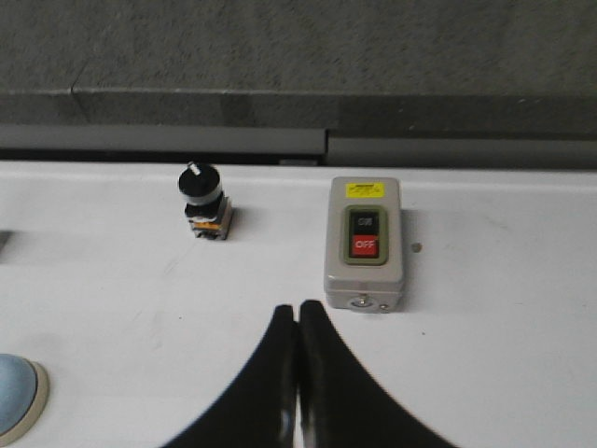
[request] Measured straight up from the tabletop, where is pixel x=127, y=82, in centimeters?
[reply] 9.6 cm
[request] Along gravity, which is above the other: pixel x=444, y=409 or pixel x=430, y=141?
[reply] pixel x=430, y=141
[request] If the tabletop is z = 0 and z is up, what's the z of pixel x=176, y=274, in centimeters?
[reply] 0.0 cm
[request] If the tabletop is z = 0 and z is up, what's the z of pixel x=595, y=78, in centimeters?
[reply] 9.5 cm
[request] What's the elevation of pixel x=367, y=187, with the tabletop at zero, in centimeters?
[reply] 5.2 cm
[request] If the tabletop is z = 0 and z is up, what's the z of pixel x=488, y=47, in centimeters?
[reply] 9.6 cm
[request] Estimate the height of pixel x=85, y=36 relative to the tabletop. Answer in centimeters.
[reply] 9.7 cm
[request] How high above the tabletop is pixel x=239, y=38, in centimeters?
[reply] 9.6 cm
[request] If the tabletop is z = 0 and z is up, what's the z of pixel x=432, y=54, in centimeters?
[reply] 9.5 cm
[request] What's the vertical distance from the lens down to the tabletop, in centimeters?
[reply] 34.2 cm
